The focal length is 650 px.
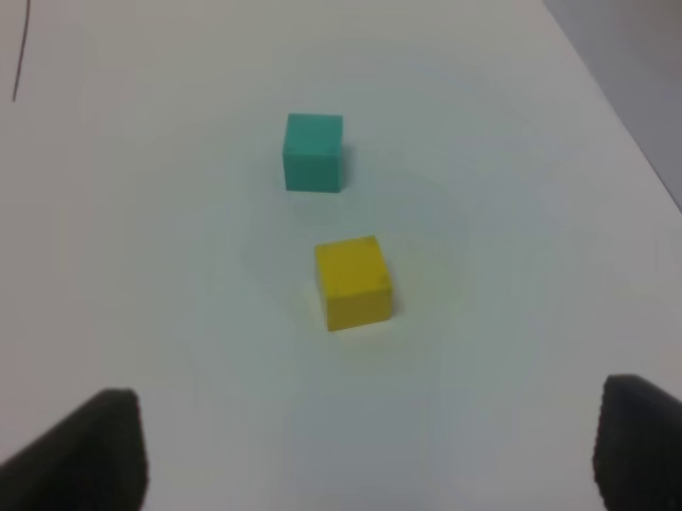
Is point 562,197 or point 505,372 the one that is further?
point 562,197

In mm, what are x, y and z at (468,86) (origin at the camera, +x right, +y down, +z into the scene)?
(112, -152, 585)

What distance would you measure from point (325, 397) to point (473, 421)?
0.088 metres

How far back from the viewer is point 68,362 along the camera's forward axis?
0.403 metres

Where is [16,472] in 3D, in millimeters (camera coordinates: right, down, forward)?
(-43, 29, 87)

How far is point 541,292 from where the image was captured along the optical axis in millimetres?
440

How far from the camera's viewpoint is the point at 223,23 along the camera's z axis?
636 mm

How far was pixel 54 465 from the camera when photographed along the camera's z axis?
88mm

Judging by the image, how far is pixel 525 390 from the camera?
394 mm

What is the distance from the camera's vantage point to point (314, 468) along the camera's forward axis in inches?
14.24

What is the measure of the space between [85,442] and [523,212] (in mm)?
434

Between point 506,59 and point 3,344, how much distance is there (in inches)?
18.93

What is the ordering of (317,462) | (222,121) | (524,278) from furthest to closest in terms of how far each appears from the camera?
(222,121) > (524,278) > (317,462)

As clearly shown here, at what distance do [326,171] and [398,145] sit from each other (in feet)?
0.270

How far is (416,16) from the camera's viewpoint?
653mm

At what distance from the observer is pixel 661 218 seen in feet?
1.595

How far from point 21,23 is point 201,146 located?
254mm

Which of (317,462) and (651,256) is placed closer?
(317,462)

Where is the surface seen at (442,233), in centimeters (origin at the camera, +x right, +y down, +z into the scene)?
(7.2, -1.7, 47.3)

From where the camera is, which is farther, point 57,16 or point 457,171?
point 57,16

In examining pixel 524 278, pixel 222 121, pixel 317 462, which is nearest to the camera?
pixel 317 462

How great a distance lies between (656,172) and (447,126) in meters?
0.169

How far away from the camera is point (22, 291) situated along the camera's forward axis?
43.5 cm
